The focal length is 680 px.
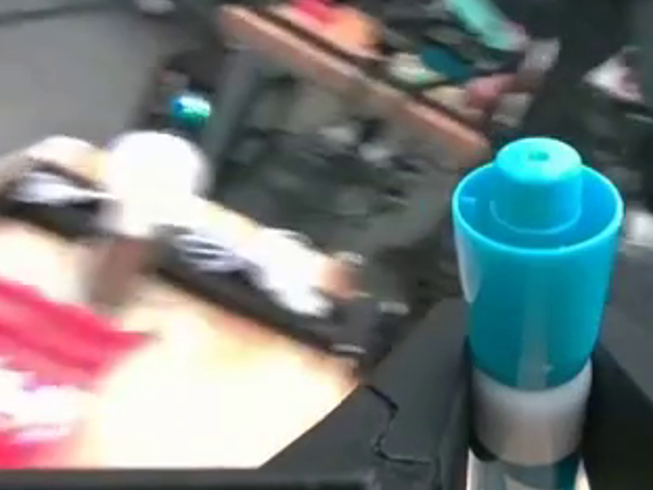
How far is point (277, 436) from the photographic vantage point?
523 mm

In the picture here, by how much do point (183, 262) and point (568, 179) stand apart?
23.40 inches

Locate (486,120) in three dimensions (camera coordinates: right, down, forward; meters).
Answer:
(0.464, -0.362, 1.914)

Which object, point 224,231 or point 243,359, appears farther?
point 224,231

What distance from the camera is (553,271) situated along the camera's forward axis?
6.7 cm

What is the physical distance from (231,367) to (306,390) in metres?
0.06

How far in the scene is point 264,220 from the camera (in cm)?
233.4

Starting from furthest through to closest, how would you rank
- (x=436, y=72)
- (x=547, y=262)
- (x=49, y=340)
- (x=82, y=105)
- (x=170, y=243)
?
(x=82, y=105)
(x=436, y=72)
(x=170, y=243)
(x=49, y=340)
(x=547, y=262)

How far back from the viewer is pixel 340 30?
2105 mm

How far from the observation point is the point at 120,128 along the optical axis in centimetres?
292.9

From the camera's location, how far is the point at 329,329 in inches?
25.24

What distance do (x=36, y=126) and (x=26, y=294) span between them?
7.810 ft

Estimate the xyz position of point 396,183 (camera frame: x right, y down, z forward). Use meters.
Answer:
(0.322, -0.279, 3.060)

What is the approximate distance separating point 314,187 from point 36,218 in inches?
83.98

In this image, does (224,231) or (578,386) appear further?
(224,231)

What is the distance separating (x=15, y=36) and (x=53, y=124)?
0.84 metres

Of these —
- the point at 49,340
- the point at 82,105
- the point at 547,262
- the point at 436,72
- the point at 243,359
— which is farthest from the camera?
the point at 82,105

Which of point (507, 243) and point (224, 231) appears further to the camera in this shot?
point (224, 231)

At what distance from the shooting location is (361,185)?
2961mm

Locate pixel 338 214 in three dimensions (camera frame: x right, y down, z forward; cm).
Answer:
(5.3, -11.7, 264.1)

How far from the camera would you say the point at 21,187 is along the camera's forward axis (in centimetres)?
62.9

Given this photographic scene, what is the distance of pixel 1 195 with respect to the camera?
615 millimetres

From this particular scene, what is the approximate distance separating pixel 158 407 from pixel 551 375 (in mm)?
460
